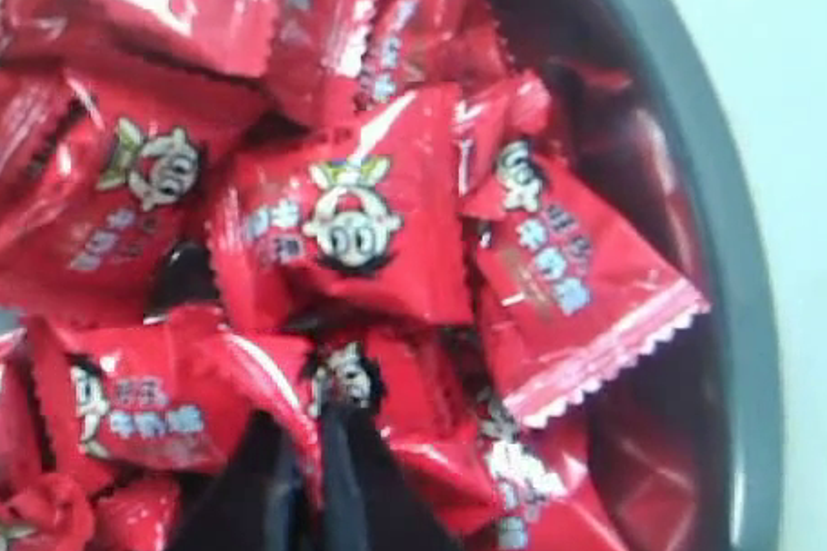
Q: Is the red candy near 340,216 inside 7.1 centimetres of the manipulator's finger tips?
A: Yes.
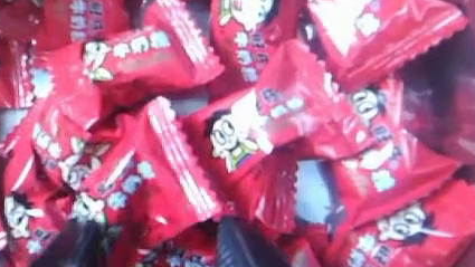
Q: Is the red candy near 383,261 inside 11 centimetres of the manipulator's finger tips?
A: Yes.
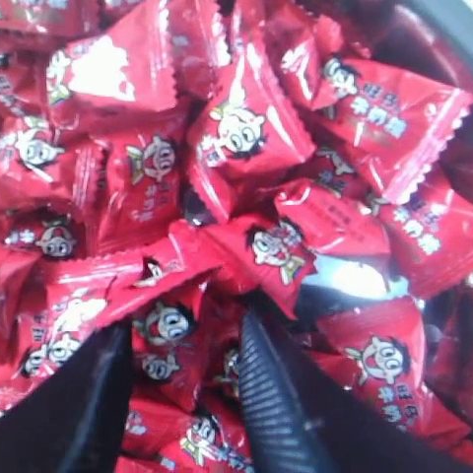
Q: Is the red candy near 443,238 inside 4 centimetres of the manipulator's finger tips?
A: No.
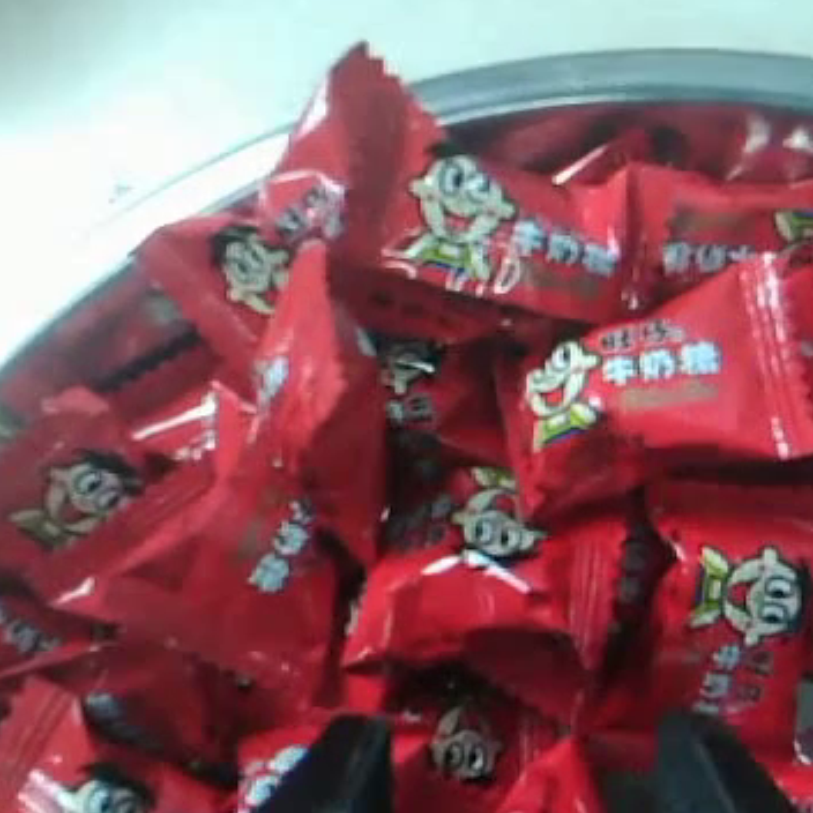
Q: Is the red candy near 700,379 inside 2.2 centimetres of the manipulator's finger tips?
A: No.
